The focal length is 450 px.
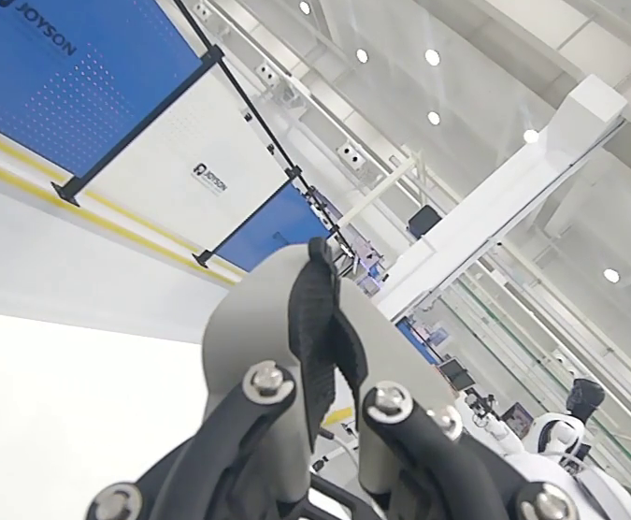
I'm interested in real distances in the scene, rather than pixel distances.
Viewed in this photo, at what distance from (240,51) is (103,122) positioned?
4.985 meters

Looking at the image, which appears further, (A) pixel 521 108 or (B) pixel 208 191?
(A) pixel 521 108

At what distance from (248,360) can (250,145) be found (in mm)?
3249

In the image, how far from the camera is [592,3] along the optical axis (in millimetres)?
3837

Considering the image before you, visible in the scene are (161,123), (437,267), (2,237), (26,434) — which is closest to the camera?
(26,434)

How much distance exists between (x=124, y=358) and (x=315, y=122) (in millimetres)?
6433

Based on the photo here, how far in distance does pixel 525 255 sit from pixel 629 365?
188.6 centimetres

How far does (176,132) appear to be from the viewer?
2737 mm

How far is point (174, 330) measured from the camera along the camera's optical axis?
2492 mm

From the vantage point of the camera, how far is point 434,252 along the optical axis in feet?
14.722

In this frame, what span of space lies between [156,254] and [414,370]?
3.261m

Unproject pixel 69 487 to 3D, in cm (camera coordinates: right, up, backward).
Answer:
(-20.5, -19.0, -36.1)

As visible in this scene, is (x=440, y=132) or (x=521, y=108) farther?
(x=440, y=132)

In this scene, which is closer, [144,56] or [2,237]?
[2,237]

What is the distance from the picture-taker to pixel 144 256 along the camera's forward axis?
2.962 metres

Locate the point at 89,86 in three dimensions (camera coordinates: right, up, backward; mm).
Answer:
(-1040, 798, -2085)

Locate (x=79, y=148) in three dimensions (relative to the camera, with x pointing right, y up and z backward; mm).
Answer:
(-1195, 568, -2297)

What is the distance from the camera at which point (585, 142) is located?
12.459ft

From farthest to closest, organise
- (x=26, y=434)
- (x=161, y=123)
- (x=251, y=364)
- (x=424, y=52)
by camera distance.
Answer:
(x=424, y=52)
(x=161, y=123)
(x=26, y=434)
(x=251, y=364)

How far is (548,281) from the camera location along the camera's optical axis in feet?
19.348

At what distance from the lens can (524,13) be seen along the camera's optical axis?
4.122 meters

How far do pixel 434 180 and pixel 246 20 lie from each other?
12.037ft

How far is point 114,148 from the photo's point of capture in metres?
2.416
